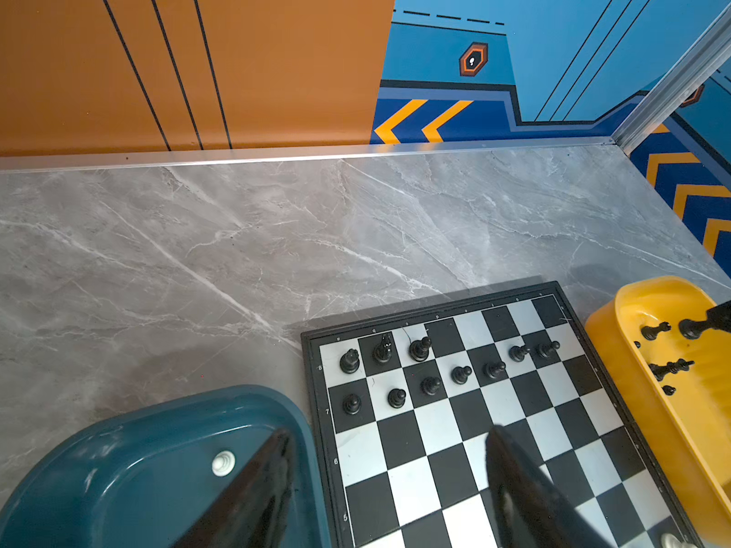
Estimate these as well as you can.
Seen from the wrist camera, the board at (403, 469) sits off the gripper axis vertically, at six inches down.
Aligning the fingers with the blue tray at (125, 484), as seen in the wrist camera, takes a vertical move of six inches down.
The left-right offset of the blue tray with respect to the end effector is eight inches to the left.
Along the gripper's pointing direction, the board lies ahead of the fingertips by four inches.
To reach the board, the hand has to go right.
